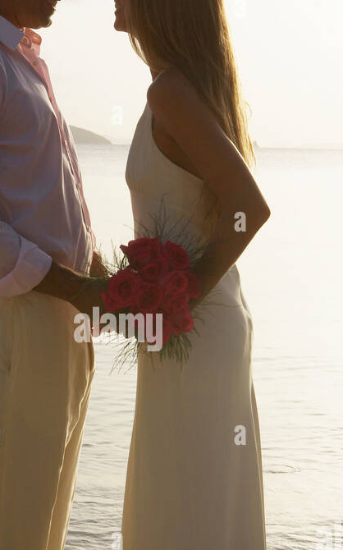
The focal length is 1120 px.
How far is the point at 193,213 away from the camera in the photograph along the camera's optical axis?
3.51m

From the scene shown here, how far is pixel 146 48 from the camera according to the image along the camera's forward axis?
3.47 meters

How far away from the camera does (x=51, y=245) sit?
11.7 ft

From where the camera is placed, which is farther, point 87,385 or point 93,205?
point 93,205

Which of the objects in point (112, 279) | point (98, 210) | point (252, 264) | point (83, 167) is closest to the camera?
point (112, 279)

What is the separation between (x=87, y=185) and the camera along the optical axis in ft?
145

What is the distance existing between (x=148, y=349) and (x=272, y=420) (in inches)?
215

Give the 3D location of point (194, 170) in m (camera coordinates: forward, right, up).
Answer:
(3.47, 0.07, 0.32)

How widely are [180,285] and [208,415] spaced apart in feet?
1.60

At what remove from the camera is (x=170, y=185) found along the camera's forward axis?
350cm

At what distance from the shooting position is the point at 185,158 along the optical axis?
11.4 ft

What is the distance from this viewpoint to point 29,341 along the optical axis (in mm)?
3507

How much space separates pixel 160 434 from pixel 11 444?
1.57ft

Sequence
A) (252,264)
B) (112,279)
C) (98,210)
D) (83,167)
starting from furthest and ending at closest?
(83,167)
(98,210)
(252,264)
(112,279)

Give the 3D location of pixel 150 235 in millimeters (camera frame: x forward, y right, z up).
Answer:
(3519, -66, 123)

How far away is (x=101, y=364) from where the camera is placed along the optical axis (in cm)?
1150

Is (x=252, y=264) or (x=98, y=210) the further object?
(x=98, y=210)

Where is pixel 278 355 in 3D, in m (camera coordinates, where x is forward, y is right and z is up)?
(12.19, 1.16, -0.87)

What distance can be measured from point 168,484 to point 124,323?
0.55m

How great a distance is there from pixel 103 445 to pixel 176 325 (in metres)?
4.64

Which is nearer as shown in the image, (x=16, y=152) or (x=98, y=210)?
(x=16, y=152)

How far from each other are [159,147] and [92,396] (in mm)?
6059

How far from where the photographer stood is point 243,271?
20.8 m
